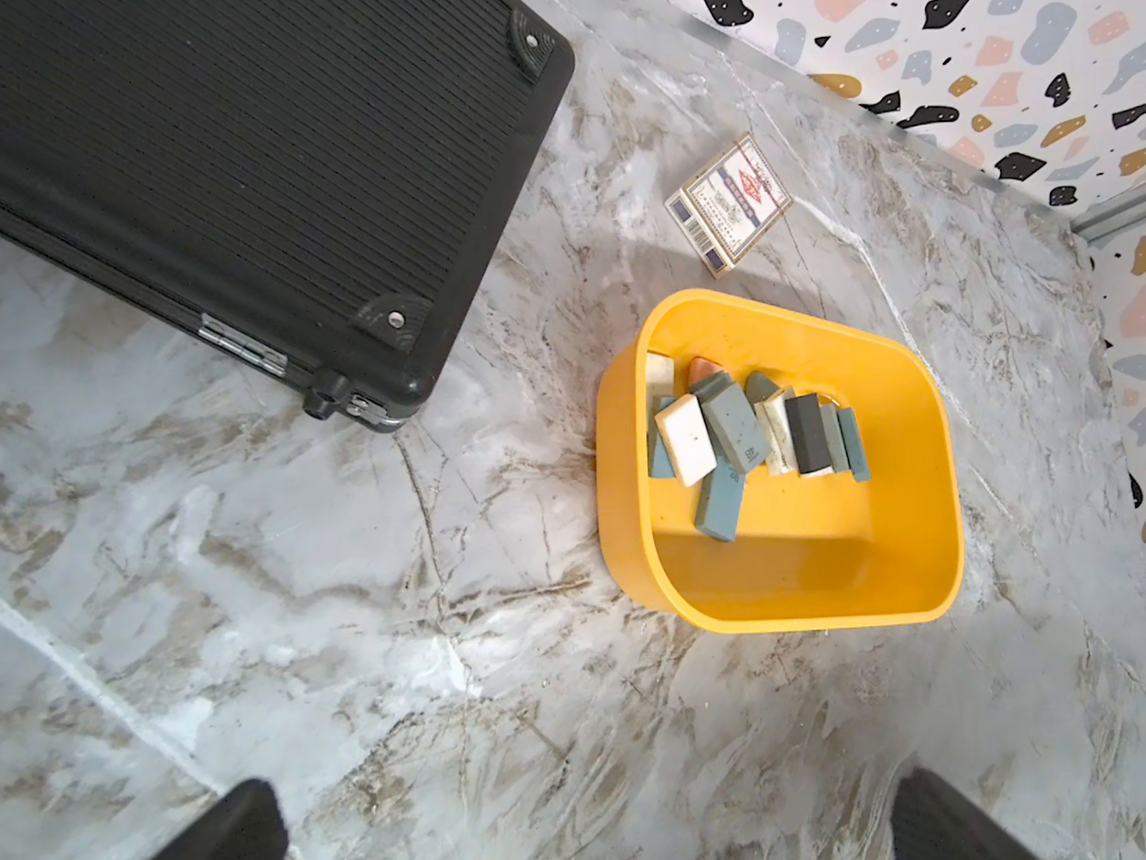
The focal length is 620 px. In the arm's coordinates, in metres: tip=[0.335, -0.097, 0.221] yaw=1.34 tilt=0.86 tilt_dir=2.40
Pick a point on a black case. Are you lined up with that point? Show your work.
Black case: at (220, 82)
Going straight down, the gripper lands at: (355, 690)
Offset right in the picture ≈ -0.076 m
Offset up in the picture ≈ 0.208 m
Picture right, in the arm's axes = (cos(yaw), sin(yaw)) = (cos(1.34), sin(1.34)) = (0.229, 0.973)
Picture up, in the arm's axes = (-sin(yaw), cos(yaw)) = (-0.973, 0.229)
Move = offset right × picture right + offset up × picture up = -0.076 × (0.229, 0.973) + 0.208 × (-0.973, 0.229) = (-0.220, -0.026) m
New position = tip + move = (0.335, -0.097) + (-0.220, -0.026) = (0.115, -0.123) m
Distance to move = √((-0.220)² + (-0.026)²) = 0.222 m
Lined up (within 0.02 m)? 0.222 ≥ 0.02, so no
